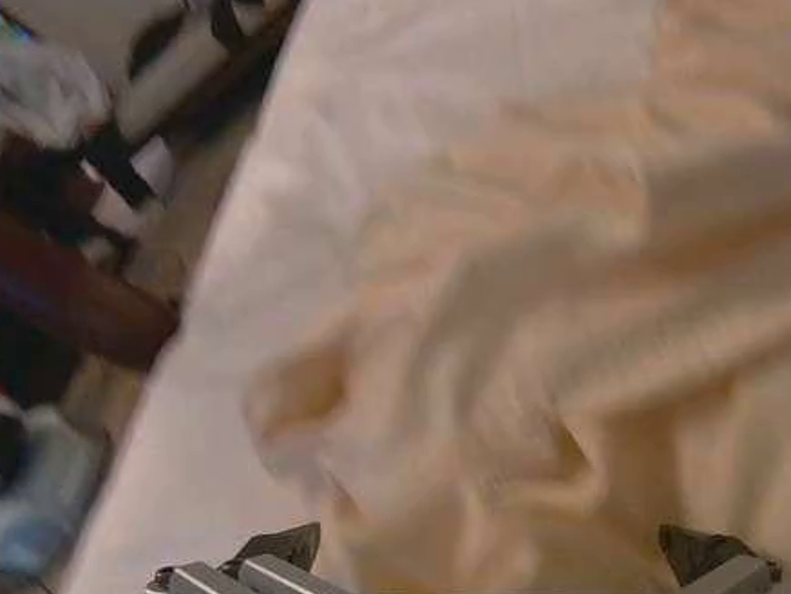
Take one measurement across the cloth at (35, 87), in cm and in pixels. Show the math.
Actual size: about 44.0 cm
Edges: (35, 42), (35, 142)
Apparent size = 142 - 42 = 100 px
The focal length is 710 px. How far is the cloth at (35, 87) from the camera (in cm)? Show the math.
Distance = focal length * actual size / apparent size = 710 * 44.0 / 100 = 312.4 cm
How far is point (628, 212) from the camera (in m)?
0.203
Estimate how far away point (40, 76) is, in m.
3.227
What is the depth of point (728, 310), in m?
0.202
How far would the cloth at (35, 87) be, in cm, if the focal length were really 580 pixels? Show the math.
Distance = focal length * actual size / apparent size = 580 * 44.0 / 100 = 255.2 cm
